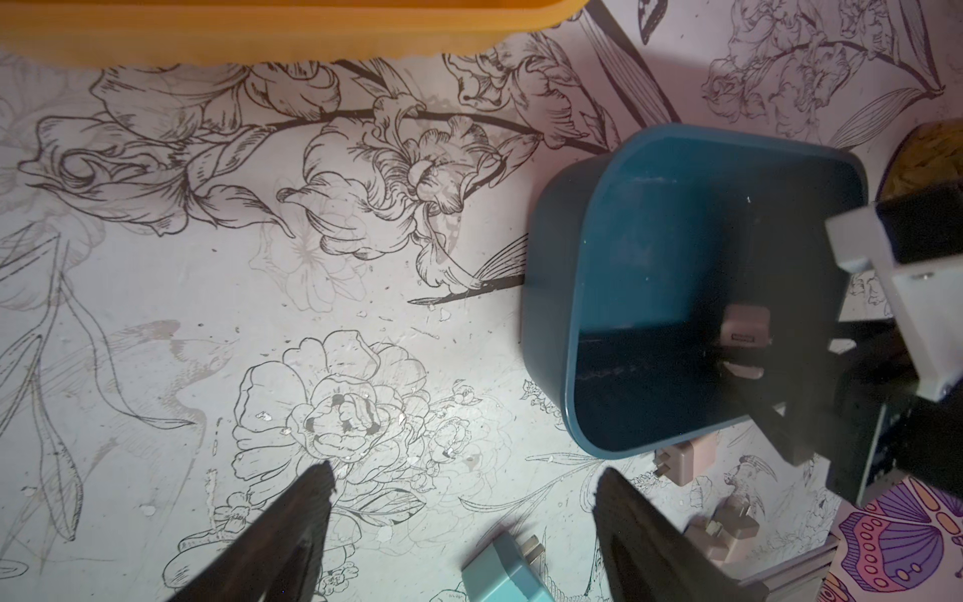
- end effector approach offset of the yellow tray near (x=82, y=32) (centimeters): 3.9
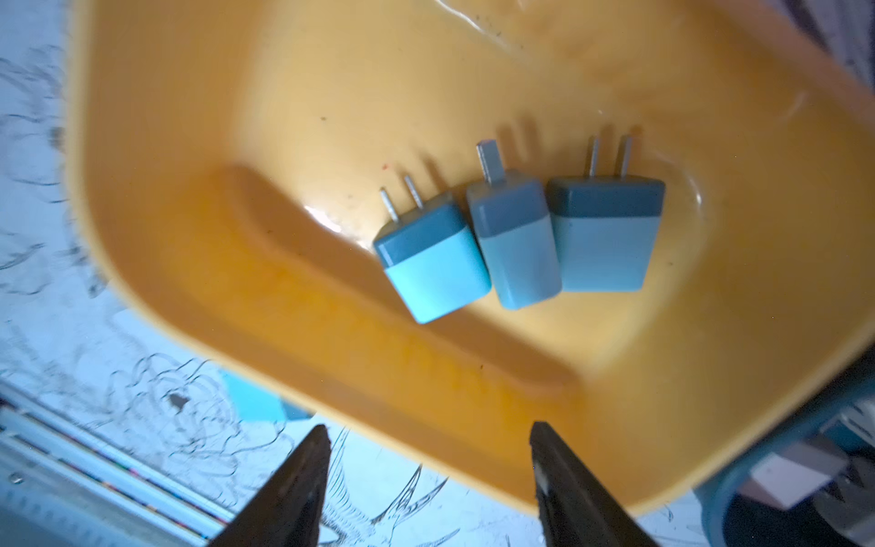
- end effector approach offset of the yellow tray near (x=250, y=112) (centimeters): 9.6
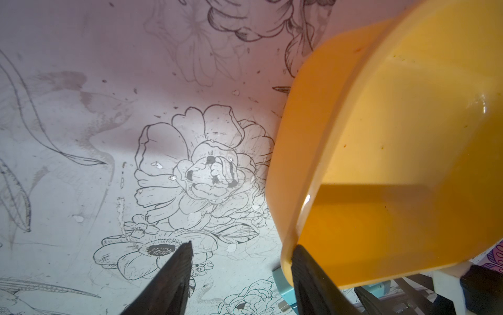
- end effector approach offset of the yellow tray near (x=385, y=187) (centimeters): 10.2
